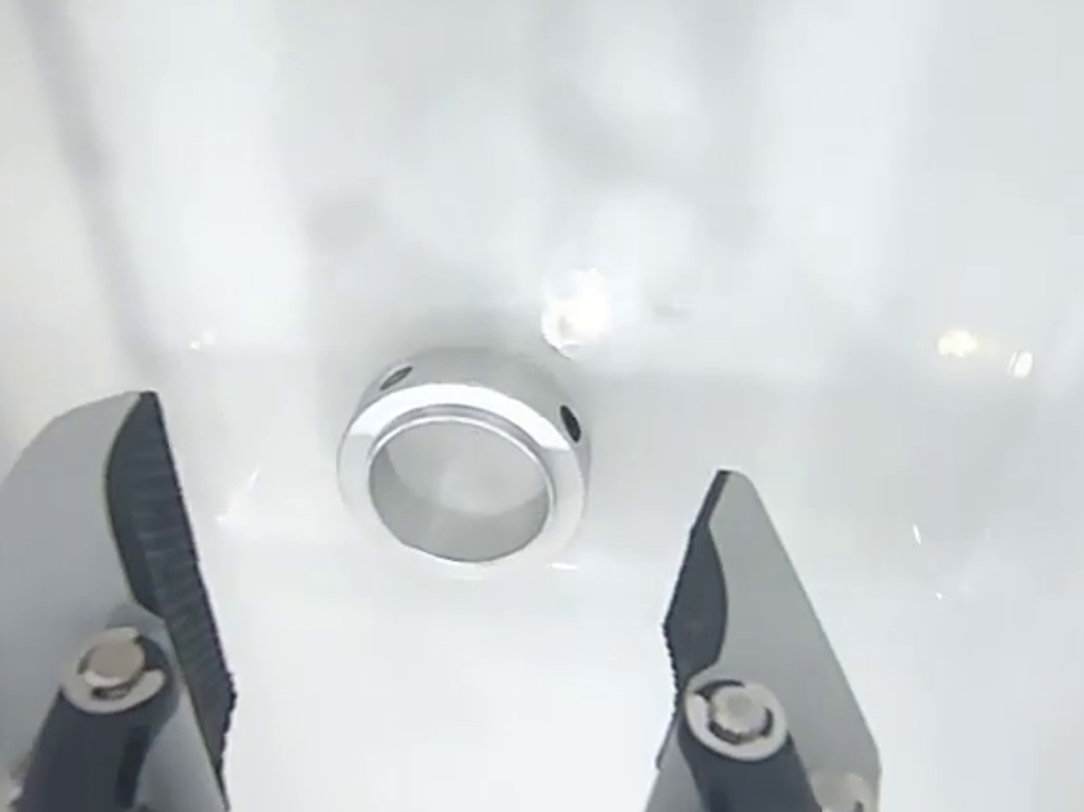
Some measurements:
For the metal collar, the width is 4.8 centimetres.
